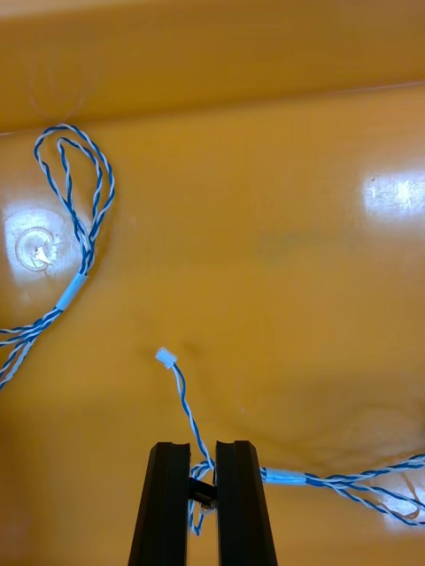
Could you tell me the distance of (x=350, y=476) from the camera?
0.558 feet

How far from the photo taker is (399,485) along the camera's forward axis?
0.17 meters

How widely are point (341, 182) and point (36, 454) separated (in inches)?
7.79

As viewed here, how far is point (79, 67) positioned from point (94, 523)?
0.21 m

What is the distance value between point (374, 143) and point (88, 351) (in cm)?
16.4

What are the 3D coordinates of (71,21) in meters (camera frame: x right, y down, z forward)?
(-0.038, -0.075, 0.099)

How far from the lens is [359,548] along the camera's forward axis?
173 millimetres

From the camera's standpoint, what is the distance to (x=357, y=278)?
16.2 centimetres

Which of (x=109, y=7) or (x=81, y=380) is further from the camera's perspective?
(x=81, y=380)

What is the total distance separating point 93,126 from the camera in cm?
15.9

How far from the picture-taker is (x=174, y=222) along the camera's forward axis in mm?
162

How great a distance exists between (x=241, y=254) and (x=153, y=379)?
0.07 metres

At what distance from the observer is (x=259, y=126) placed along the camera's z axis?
157 mm

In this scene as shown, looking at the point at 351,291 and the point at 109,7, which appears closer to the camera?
the point at 109,7

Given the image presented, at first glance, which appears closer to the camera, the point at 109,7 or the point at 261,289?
the point at 109,7

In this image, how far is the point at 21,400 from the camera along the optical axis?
0.17 meters

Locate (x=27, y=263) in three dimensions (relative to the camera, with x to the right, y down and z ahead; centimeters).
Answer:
(-8.5, -0.9, 16.6)

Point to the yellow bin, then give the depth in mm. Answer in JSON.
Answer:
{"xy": [266, 221], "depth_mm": 161}
